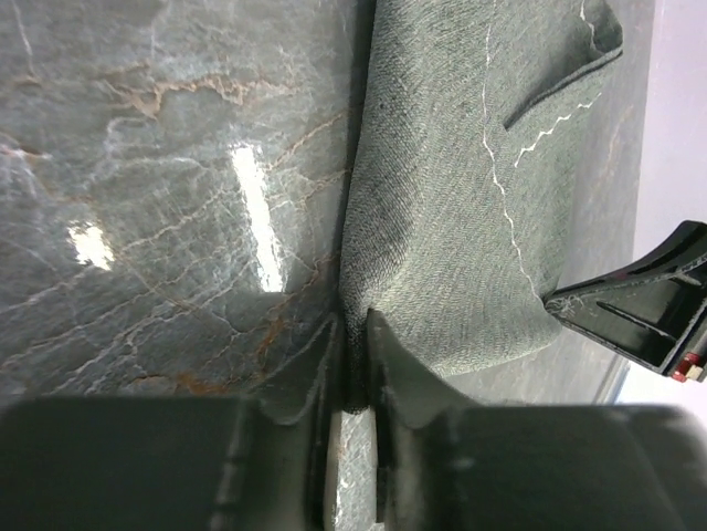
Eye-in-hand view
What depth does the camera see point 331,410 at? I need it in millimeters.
107
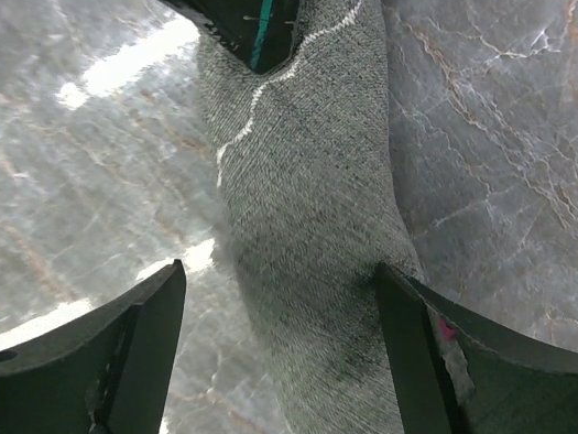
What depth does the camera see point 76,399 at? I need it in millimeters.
73
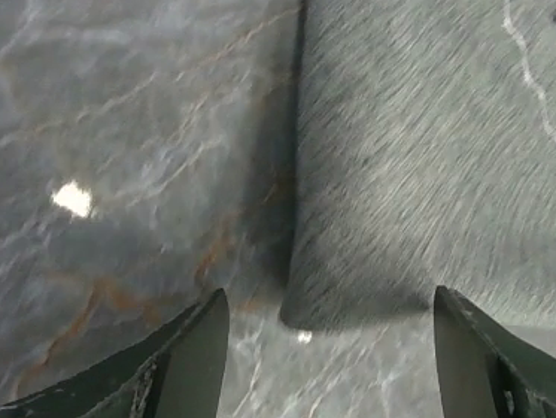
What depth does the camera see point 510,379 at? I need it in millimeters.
86
